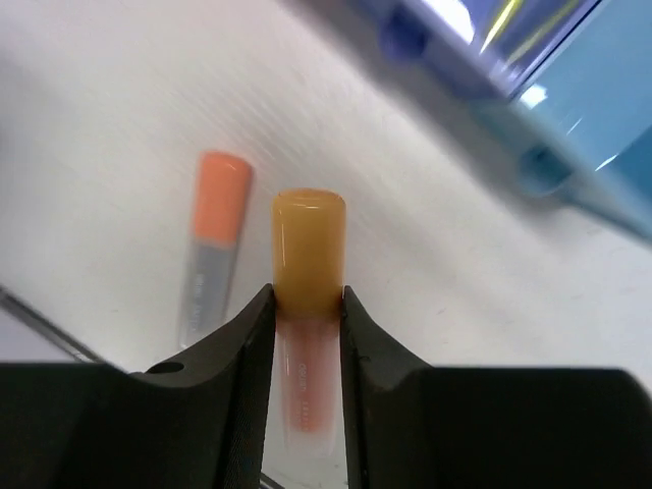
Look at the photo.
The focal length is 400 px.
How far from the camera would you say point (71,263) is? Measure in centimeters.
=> 23.3 centimeters
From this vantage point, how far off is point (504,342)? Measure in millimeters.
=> 221 millimeters
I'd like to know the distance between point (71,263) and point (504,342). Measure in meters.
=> 0.254 meters
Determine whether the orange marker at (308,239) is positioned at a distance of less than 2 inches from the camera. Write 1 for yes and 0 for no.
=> 0
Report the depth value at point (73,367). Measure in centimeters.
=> 3.4 centimeters
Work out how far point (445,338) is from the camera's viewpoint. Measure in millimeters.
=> 224 millimeters
